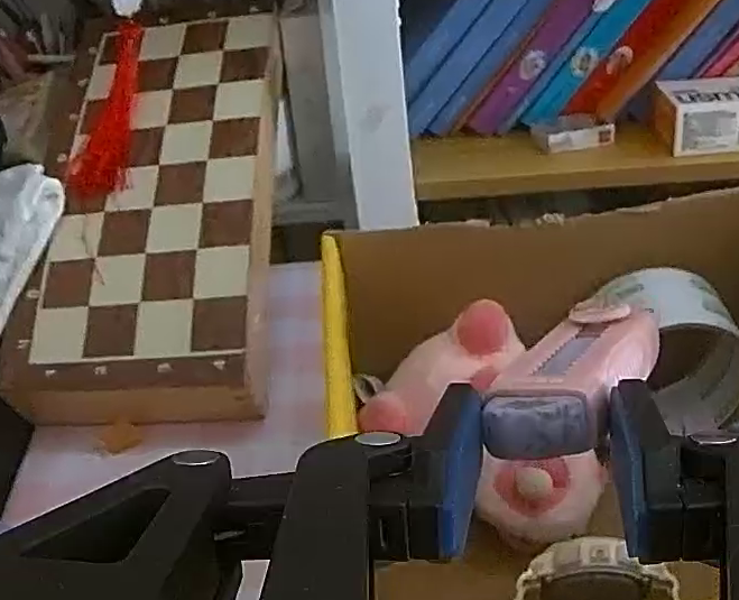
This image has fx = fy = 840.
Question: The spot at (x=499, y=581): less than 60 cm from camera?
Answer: Yep.

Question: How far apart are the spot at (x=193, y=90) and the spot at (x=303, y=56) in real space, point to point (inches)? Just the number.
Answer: 4.0

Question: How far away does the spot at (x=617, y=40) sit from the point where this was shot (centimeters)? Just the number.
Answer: 57.2

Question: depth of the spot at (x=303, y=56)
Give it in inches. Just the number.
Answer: 22.8

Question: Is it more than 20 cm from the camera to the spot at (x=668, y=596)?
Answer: Yep.

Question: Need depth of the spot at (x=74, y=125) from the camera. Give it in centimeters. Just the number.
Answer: 51.2

